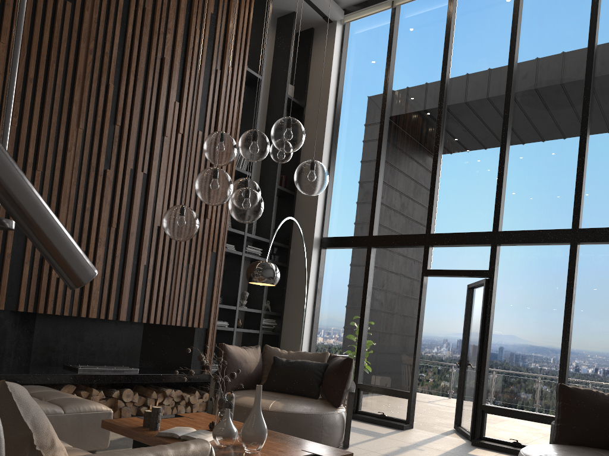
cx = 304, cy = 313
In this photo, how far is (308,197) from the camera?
25.4 ft

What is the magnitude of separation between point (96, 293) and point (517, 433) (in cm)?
481

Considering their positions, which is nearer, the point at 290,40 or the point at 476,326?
the point at 476,326

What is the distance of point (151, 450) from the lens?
1.85m

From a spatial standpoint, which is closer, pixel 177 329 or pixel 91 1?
pixel 91 1

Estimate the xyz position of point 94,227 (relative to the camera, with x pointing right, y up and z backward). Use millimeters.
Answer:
(-2094, 847, -5185)

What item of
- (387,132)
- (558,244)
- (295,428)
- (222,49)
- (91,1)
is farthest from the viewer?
(387,132)

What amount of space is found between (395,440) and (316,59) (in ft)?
18.8

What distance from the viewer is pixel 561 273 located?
19.0 feet

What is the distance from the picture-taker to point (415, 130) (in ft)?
23.2

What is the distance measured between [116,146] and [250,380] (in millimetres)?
2784

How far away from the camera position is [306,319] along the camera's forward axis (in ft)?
24.9

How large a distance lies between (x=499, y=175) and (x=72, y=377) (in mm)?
5216

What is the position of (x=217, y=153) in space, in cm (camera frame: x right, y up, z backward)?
(-60, 110, -360)

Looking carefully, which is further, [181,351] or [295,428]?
[181,351]

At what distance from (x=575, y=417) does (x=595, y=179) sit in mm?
2875

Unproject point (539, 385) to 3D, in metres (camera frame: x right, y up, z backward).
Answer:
(2.63, -0.81, -5.81)

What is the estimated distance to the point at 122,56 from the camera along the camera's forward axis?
17.5 ft

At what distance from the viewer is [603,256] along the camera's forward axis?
5549mm

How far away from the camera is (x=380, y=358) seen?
23.2 ft

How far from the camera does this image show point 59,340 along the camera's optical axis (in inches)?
215

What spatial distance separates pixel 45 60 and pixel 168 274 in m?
2.35

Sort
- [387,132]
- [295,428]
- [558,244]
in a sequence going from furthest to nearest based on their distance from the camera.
[387,132] > [558,244] > [295,428]
